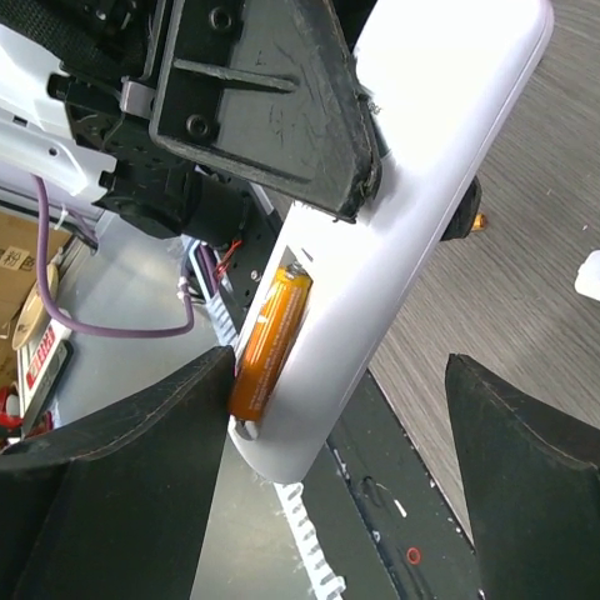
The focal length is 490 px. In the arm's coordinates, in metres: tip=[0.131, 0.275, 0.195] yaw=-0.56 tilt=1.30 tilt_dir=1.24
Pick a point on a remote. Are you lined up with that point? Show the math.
Remote: pixel (428, 188)
Spot straight below the gripper: (338, 358)
Offset right in the image ≈ 0.054 m
Offset up in the image ≈ 0.022 m
Image right, in the arm's axes = (cos(yaw), sin(yaw)) = (cos(-0.56), sin(-0.56)) = (0.847, -0.531)
Image up, in the arm's axes = (-sin(yaw), cos(yaw)) = (0.531, 0.847)
Move = offset right * image right + offset up * image up = 0.054 * (0.847, -0.531) + 0.022 * (0.531, 0.847) = (0.057, -0.010) m
New position = tip + move = (0.131, 0.275) + (0.057, -0.010) = (0.188, 0.265) m
Length of the move = sqrt(0.057^2 + (-0.010)^2) = 0.058 m
Lined up (within 0.02 m)? 0.058 >= 0.02, so no
